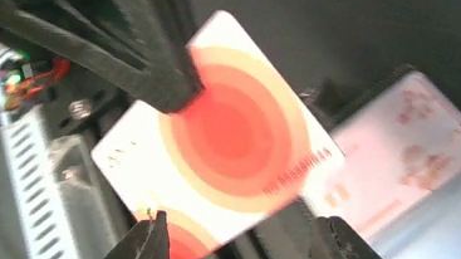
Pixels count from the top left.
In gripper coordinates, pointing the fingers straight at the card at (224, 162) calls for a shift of 0.4 cm left and 2.0 cm down.
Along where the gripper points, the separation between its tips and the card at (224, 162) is 5.3 cm.
